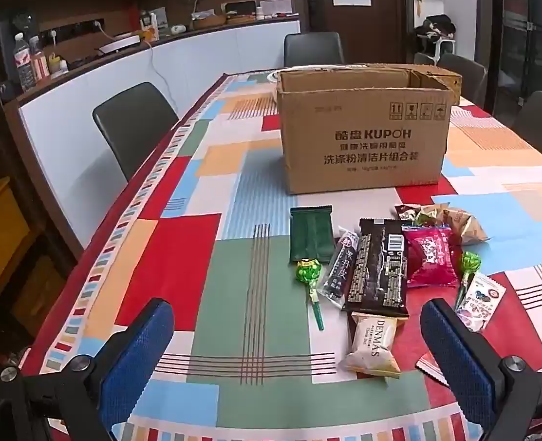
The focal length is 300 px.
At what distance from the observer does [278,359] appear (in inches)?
9.50

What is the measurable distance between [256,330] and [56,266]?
1.17 m

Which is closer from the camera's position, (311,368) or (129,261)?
(311,368)

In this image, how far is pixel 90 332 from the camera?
0.28 m

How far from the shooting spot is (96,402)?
57 mm

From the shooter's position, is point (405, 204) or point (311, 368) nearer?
point (311, 368)

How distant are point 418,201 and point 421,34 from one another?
230.0 cm

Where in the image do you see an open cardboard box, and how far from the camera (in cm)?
(366, 133), 35.8 cm

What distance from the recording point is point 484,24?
1.31 m

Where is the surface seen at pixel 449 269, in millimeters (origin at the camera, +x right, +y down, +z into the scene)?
(179, 51, 262)

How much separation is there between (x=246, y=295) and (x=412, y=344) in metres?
0.17

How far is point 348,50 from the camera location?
2285 mm

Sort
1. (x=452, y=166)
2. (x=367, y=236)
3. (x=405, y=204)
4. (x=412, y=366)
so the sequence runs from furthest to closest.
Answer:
(x=452, y=166), (x=405, y=204), (x=367, y=236), (x=412, y=366)

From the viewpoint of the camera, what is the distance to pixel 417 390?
193mm

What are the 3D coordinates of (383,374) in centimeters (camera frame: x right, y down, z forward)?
(8.6, 12.2, 20.2)

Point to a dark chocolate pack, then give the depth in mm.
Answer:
(380, 269), 281 mm

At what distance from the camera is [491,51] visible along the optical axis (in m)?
1.40

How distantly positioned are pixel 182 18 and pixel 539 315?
270.3 cm

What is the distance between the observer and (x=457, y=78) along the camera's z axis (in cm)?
64.8

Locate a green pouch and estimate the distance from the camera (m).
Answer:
(311, 235), 0.346 m

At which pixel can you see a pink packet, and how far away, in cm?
(430, 257), 26.5 cm
